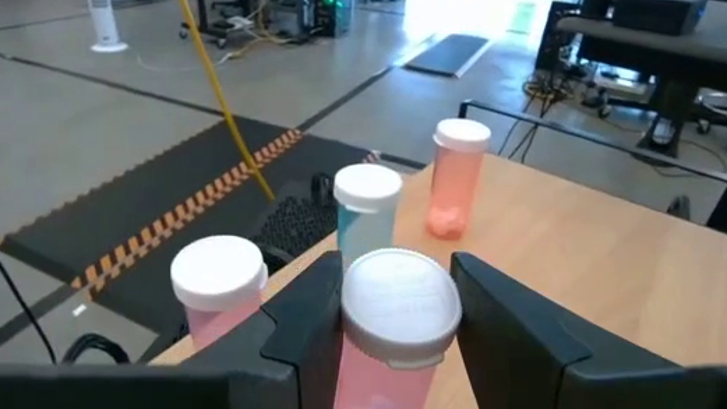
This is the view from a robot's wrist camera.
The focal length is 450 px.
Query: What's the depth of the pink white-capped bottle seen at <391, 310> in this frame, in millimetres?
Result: 90
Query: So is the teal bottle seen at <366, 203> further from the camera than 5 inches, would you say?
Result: Yes
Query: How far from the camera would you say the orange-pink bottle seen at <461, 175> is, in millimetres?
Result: 232
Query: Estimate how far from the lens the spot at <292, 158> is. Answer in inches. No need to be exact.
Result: 92
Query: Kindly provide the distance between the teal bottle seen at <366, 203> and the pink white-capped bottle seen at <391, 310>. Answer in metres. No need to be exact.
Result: 0.08
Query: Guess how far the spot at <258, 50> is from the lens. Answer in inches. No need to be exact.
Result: 150
